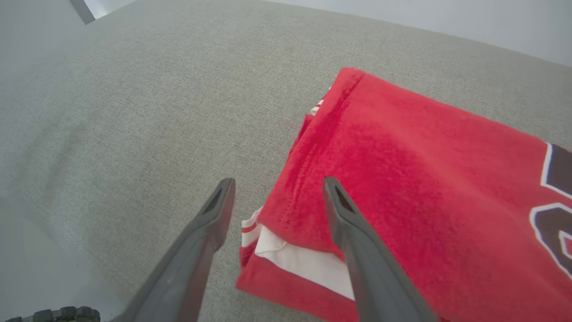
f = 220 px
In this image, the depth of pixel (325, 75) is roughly 23.0 centimetres.
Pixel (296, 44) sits 26.6 centimetres from the camera.
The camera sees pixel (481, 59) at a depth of 25.0 centimetres.
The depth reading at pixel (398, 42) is 26.9 centimetres.
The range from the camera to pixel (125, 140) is 21.2 centimetres.
